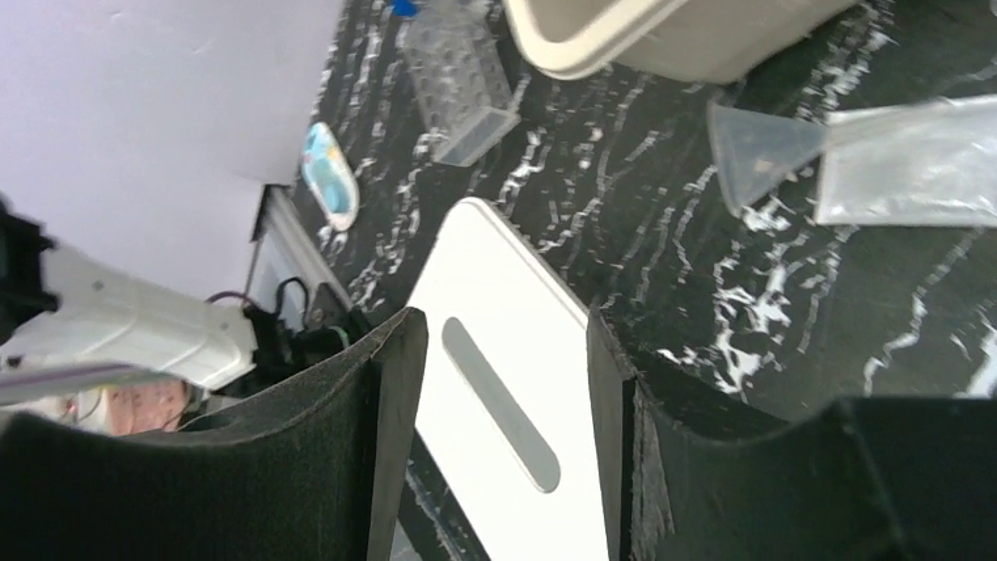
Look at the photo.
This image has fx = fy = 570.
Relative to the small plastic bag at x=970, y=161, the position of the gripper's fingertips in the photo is lower.
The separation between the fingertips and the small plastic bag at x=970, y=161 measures 234 mm.
